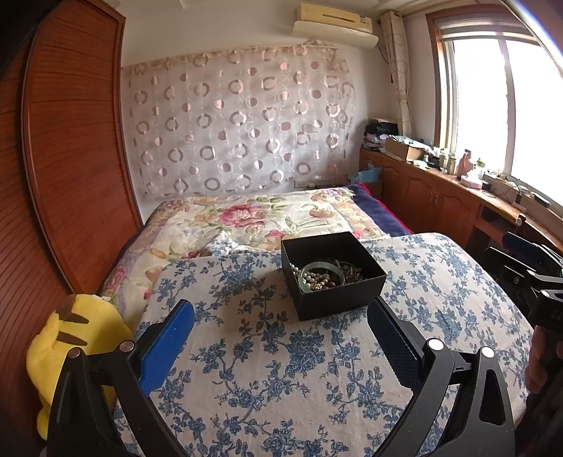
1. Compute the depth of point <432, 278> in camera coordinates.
0.33 m
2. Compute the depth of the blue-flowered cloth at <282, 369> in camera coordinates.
0.22 m
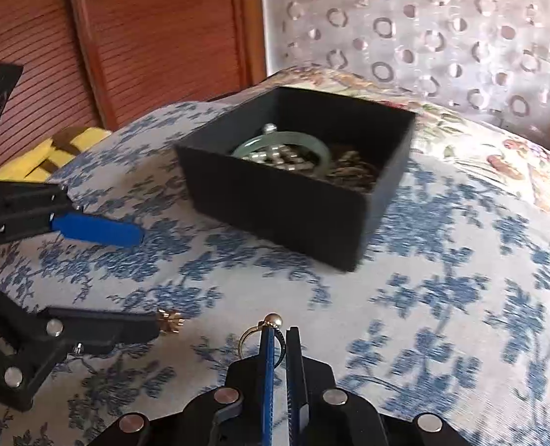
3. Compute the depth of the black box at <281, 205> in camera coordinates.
0.16 m
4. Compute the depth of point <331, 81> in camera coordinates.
1.24 m
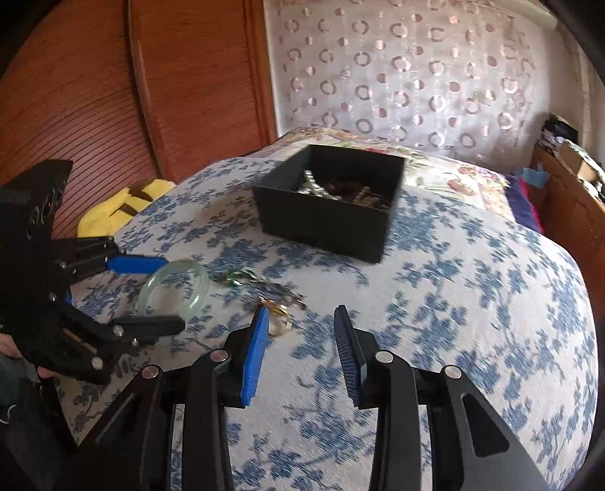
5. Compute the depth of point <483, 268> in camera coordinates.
0.18 m
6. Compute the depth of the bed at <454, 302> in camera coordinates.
0.16 m
